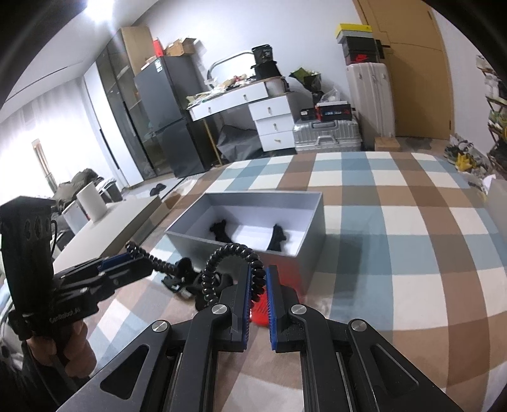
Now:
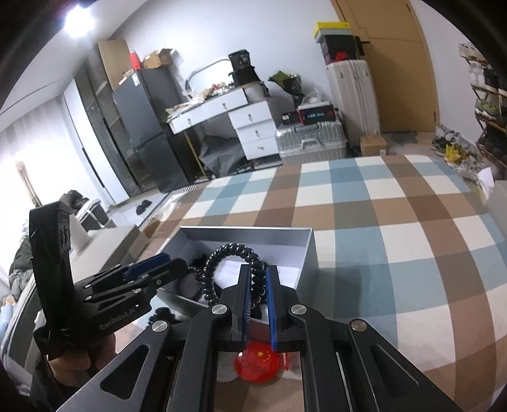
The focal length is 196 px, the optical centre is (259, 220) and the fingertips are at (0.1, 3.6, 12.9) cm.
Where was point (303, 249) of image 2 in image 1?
[311, 212]
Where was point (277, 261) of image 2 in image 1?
[288, 224]
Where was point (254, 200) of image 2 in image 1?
[271, 180]
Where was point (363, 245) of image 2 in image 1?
[366, 219]
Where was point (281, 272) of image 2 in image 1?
[290, 236]
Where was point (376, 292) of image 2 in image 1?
[375, 256]
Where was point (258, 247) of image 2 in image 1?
[273, 210]
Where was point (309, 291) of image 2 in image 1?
[315, 251]
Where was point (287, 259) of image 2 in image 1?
[296, 222]
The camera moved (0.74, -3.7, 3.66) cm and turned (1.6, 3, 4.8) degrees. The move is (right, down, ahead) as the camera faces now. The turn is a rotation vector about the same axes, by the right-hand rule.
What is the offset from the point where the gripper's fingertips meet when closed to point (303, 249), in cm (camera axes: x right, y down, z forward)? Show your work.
Match in image 1: (311, 212)
Lens distortion: small
With the camera's turn undone = (311, 212) rotated by (-1.6, -3, -4.8) degrees = (300, 214)
Parallax in y = 214 - 249 = -35 px
Pixels from centre = 214 - 220 = -6 px
Depth = (focal length * move down - pixels from centre * move ahead) / parallax = (196 * (-3.7) - (-6) * 3.66) / (-35) = (-725.2 - (-21.96)) / (-35) = -703.24 / (-35) = 20.1 cm
Right of the camera: about 4.6 cm
Down from the camera: about 3.1 cm
Offset = (right, down, depth) - fingertips = (4.6, 3.1, 20.1) - (0.1, 3.6, 12.9) = (4.5, -0.5, 7.2) cm
Between the fingers? no
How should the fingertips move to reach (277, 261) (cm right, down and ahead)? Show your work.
Match in image 1: (288, 224)
Lens distortion: small
With the camera's turn undone = (288, 224) rotated by (-1.6, -3, -4.8) degrees = (278, 227)
Parallax in y = 227 - 261 = -34 px
Pixels from centre = 227 - 220 = 7 px
Depth = (focal length * move down - pixels from centre * move ahead) / parallax = (196 * (-3.7) - 7 * 3.66) / (-34) = (-725.2 - 25.62) / (-34) = -750.82 / (-34) = 22.1 cm
Right of the camera = (x - centre x) * depth / focal length = (277 - 259) * 22.1 / 196 = 2.0 cm
Down from the camera = (y - centre y) * depth / focal length = (261 - 220) * 22.1 / 196 = 4.6 cm
Offset = (right, down, depth) - fingertips = (2.0, 4.6, 22.1) - (0.1, 3.6, 12.9) = (1.9, 1.0, 9.2) cm
Between the fingers? no
